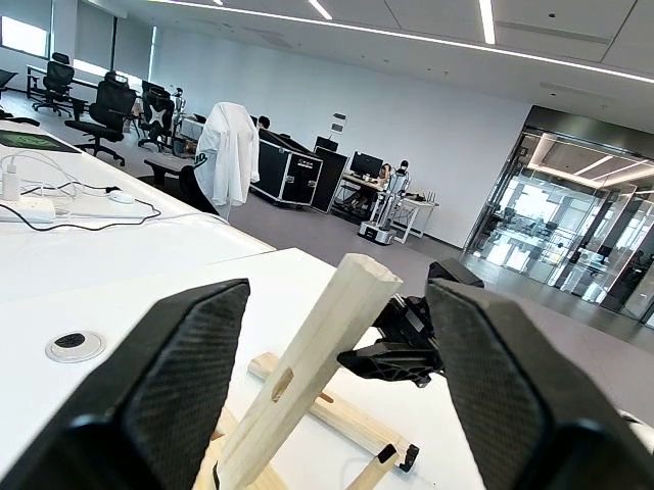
How far is the spot at [48, 250] from me, looking through this camera? Answer in cm. No need to be exact. Spell it out.
=> fifty-six centimetres
depth of the spot at [504, 339]
Answer in cm. No need to be exact. Spell it out.
=> six centimetres
Tell me the distance from the camera to the spot at [140, 225]. Answer in cm. No need to be exact. Spell it out.
=> seventy-eight centimetres
Which one's nearer, the spot at [14, 138] or the spot at [288, 404]?
=> the spot at [288, 404]
Tell me the distance from the camera to the spot at [214, 111]. Answer in cm. No need to be exact. Spell it out.
=> one hundred ninety-one centimetres
How far is the spot at [140, 225] to the spot at [14, 138]? Answer in cm. No need to be exact. Spell it out.
=> eighty-eight centimetres
Estimate the camera's range to the spot at [43, 248]. Answer in cm. No need to be exact. Spell it out.
=> fifty-six centimetres
Tell me the distance between the spot at [48, 250] and the spot at [43, 248]. Answer in cm. No need to be exact. Spell it out.
=> one centimetre
